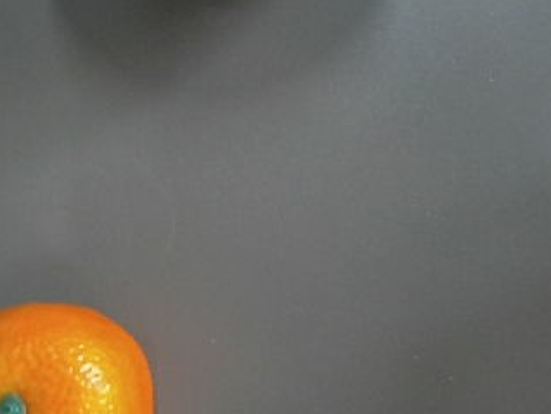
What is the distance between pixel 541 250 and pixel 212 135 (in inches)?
5.04

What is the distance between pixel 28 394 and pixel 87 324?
2.9 cm

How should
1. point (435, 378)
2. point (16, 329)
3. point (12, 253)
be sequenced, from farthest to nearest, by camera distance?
point (12, 253) > point (435, 378) > point (16, 329)

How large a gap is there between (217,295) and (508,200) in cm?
11.2

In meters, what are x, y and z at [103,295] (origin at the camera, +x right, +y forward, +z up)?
(-0.064, 0.298, -0.033)

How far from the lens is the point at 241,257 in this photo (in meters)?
0.295

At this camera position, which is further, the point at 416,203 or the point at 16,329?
the point at 416,203

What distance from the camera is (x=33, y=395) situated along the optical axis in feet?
0.786

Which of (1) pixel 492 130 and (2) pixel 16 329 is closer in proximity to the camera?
(2) pixel 16 329

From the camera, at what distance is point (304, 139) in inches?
11.86

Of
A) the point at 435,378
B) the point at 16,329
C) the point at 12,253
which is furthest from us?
the point at 12,253

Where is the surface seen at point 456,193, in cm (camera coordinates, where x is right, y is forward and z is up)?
(6.6, 29.2, 0.5)

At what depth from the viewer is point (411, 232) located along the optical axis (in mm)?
291

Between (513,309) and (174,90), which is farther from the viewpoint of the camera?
(174,90)

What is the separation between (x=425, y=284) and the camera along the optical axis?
287 mm

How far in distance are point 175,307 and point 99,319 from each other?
0.115 ft

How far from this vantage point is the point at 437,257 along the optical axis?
0.947 feet

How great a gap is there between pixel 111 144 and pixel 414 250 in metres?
0.121

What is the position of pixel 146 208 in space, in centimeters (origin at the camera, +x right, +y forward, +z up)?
(-4.9, 30.2, -0.1)

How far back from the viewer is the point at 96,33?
0.317 m

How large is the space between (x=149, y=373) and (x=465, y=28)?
17.2 cm

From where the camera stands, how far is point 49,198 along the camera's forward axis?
30.7 cm

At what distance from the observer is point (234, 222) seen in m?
0.298
